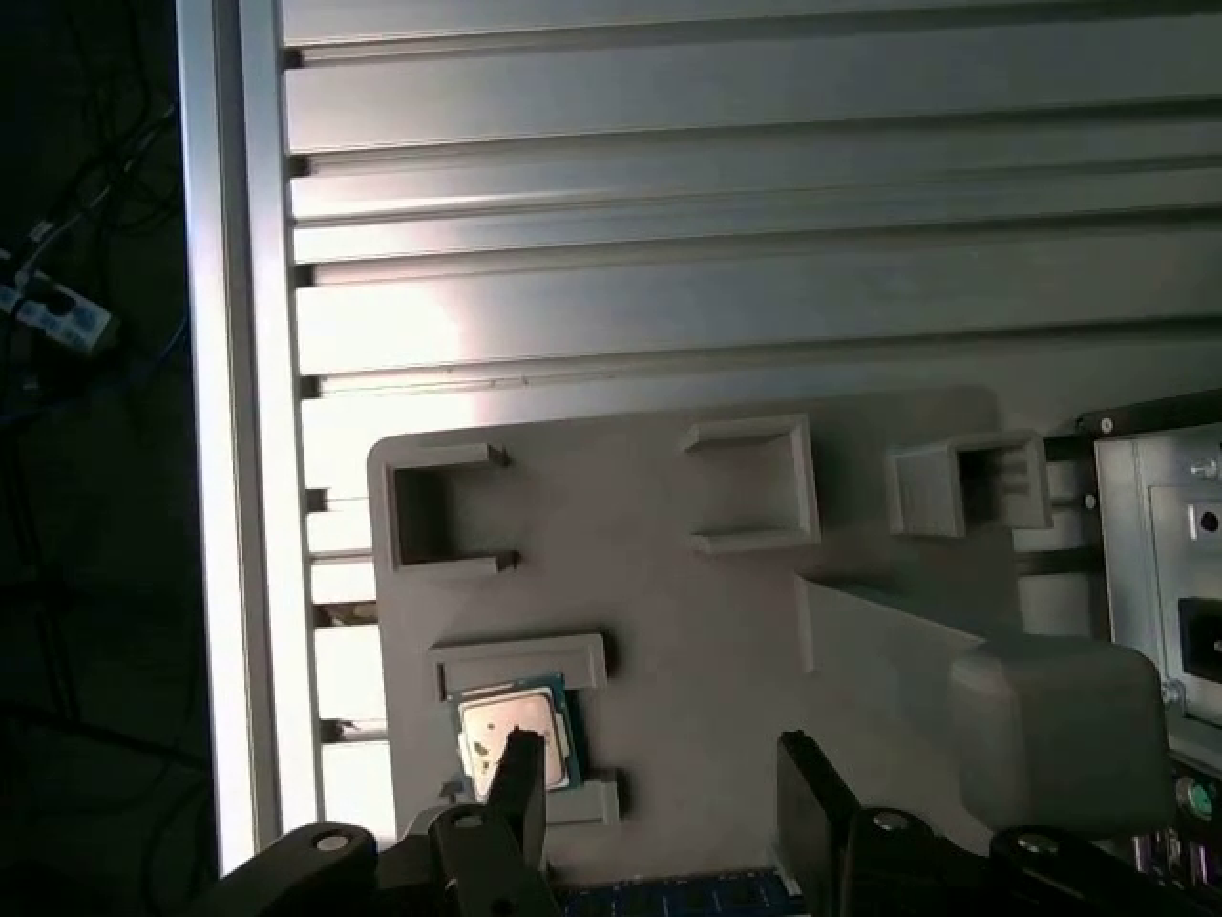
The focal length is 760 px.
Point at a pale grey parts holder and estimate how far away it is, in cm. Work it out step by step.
Position in the image: (951, 486)
Endpoints: (888, 494), (1046, 477)
Apparent span = sqrt((1046 - 888)**2 + (494 - 477)**2) = 159 px
Physical span ~ 4.9 cm
Depth = focal length * physical span / apparent span = 760 * 4.9 / 159 = 23.4 cm
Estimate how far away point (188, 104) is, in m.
0.27
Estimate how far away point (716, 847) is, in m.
0.25
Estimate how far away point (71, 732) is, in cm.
94.5
